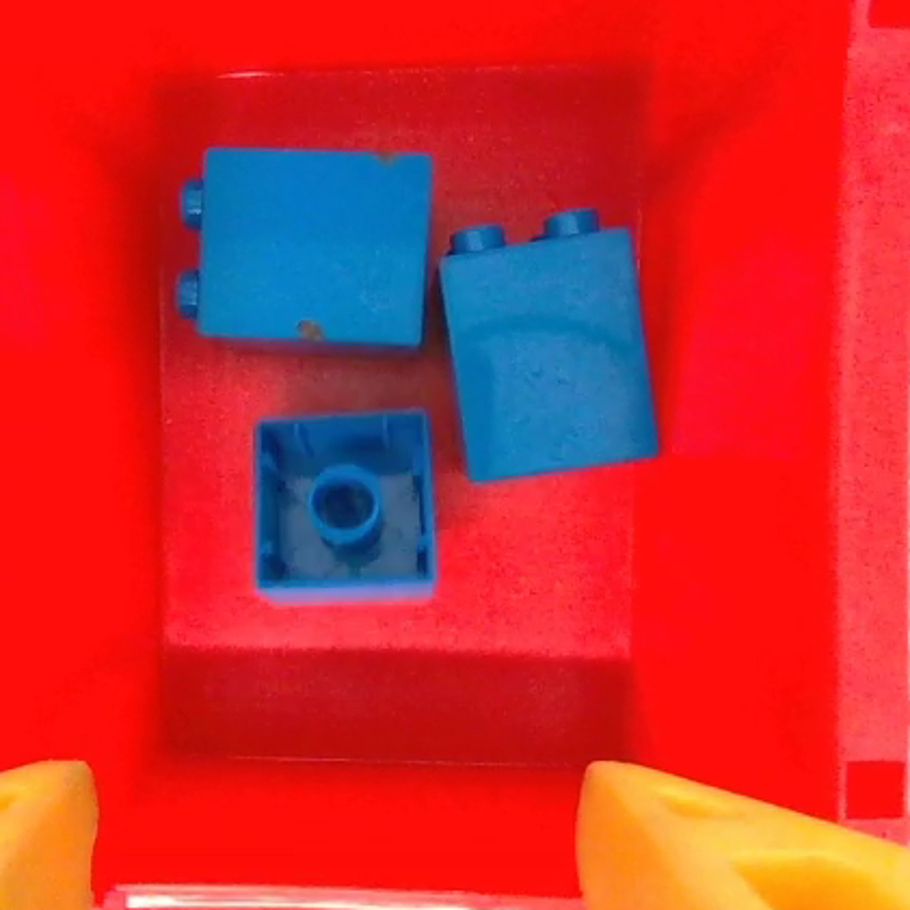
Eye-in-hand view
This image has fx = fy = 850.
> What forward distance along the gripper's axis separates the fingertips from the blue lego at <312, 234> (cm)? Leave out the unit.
7.6
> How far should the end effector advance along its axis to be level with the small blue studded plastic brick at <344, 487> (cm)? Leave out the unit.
7.1
